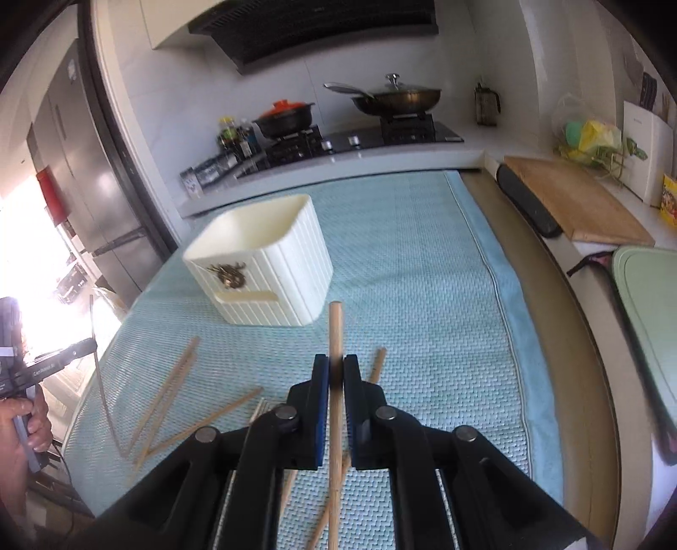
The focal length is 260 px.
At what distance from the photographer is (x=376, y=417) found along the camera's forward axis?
0.07 m

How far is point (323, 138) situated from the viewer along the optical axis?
36.86 inches

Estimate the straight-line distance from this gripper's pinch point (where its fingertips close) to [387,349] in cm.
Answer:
16.9

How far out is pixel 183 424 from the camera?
0.869 ft

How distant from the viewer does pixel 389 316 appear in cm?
31.6

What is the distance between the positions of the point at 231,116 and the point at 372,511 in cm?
146.9

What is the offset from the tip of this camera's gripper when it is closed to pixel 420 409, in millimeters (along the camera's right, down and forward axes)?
(82, 77, 97)

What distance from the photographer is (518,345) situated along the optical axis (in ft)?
0.78

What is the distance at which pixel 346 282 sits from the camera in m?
0.38

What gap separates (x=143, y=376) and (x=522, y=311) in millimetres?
576

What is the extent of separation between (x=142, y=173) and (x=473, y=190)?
0.99 metres

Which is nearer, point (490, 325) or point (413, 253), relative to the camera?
point (490, 325)

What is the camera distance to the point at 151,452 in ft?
0.77

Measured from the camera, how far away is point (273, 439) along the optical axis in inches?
2.46

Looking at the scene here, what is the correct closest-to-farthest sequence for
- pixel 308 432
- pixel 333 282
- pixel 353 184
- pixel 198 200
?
pixel 308 432 → pixel 333 282 → pixel 353 184 → pixel 198 200

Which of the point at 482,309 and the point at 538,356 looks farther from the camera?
the point at 482,309

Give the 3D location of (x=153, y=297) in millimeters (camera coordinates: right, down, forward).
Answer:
(-426, 12, 509)

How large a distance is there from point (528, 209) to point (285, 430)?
49.3 cm

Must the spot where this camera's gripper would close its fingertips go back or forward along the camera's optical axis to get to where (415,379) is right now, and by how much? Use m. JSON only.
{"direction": "forward", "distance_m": 0.121}

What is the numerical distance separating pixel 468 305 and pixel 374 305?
12.2 centimetres

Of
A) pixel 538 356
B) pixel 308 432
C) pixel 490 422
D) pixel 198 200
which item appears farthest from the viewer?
pixel 198 200

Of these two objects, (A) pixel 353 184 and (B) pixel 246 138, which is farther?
(B) pixel 246 138

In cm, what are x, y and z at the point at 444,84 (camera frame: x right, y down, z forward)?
(46.6, -88.3, 76.9)

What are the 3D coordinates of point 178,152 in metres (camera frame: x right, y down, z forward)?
(-0.608, -0.547, 0.772)

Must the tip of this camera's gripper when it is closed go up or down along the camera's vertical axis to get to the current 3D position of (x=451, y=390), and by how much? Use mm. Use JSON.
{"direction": "down", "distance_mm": 62}

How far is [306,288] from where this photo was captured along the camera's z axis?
27.4 cm

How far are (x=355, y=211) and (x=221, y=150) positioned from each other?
874 millimetres
